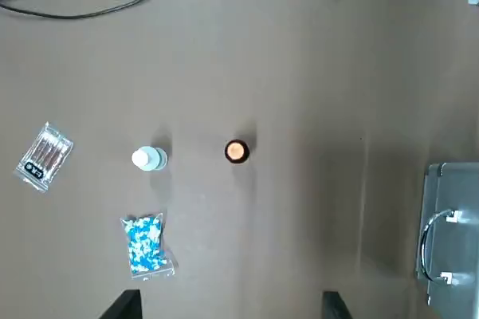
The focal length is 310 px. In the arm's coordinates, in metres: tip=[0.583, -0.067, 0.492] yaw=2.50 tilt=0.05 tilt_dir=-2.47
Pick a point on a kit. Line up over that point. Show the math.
Kit: pixel (463, 270)
Where the gripper would land: (247, 200)
Offset right in the image ≈ 0.312 m
Offset up in the image ≈ -0.080 m
Image right, in the arm's axes = (cos(yaw), sin(yaw)) = (cos(2.50), sin(2.50)) = (-0.801, 0.598)
Image up, in the arm's axes = (-sin(yaw), cos(yaw)) = (-0.598, -0.801)
Move = offset right × image right + offset up × image up = 0.312 × (-0.801, 0.598) + (-0.080) × (-0.598, -0.801) = (-0.202, 0.251) m
Target = tip + move = (0.583, -0.067) + (-0.202, 0.251) = (0.381, 0.184) m
Distance to move = √((-0.202)² + 0.251²) = 0.322 m
Lined up already (within 0.02 m)? 0.322 ≥ 0.02, so no
